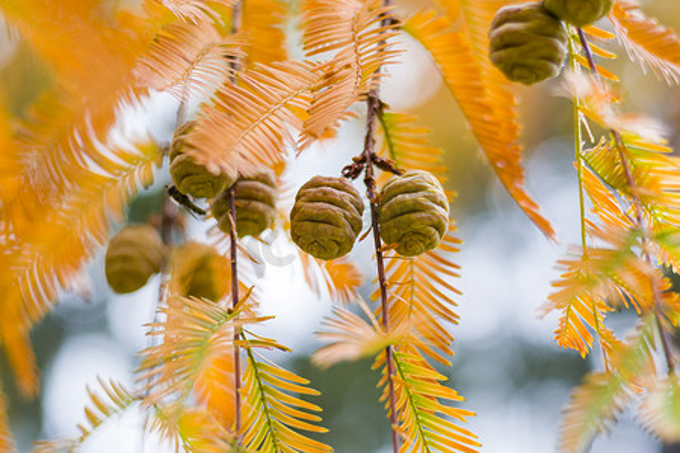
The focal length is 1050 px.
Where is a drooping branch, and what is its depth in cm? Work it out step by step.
Pixel: (638, 216)
Edges: (581, 29), (674, 370)
Span in pixels = sqrt((674 - 581)^2 + (370 - 29)^2) = 353 px
Physical span: about 7.3 cm
Distance = focal length * physical span / span in pixels = 1050 * 7.3 / 353 = 21.7 cm
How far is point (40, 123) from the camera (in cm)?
28.9
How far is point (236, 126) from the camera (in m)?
0.227
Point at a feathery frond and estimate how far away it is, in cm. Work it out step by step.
Pixel: (428, 269)
Edges: (404, 115), (437, 360)
Span in pixels = sqrt((437 - 404)^2 + (360 - 115)^2) = 247 px
Physical span: about 6.5 cm
Distance = focal length * physical span / span in pixels = 1050 * 6.5 / 247 = 27.6 cm
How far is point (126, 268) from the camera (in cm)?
31.9
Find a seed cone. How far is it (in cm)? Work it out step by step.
Pixel: (413, 213)
Edges: (411, 255), (414, 171)
Span in pixels = sqrt((414 - 411)^2 + (255 - 171)^2) = 84 px
Physical span: about 2.0 cm
Distance = focal length * physical span / span in pixels = 1050 * 2.0 / 84 = 25.0 cm
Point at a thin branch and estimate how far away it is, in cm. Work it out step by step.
Pixel: (582, 189)
Edges: (570, 38), (606, 367)
Span in pixels = sqrt((606 - 570)^2 + (367 - 38)^2) = 331 px
Physical span: about 8.1 cm
Distance = focal length * physical span / span in pixels = 1050 * 8.1 / 331 = 25.7 cm
